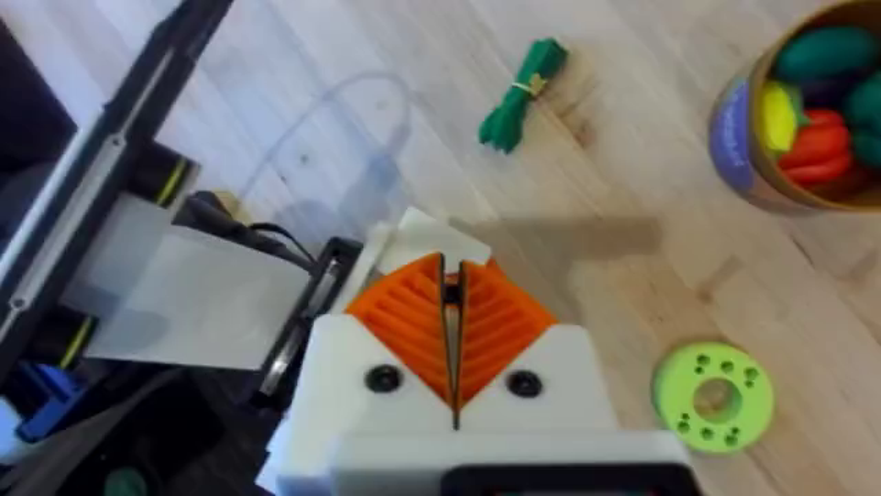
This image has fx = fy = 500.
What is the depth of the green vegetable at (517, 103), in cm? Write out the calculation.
True size ≈ 9.7 cm
Edges: (491, 146), (556, 42)
Size in the image = √((556 - 491)² + (146 - 42)²) = 123 px
Depth = focal length · true size / size in the image = 500 · 9.7 / 123 = 39.4 cm
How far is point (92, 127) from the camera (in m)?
0.159
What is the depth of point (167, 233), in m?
0.198
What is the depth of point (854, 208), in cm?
31.6
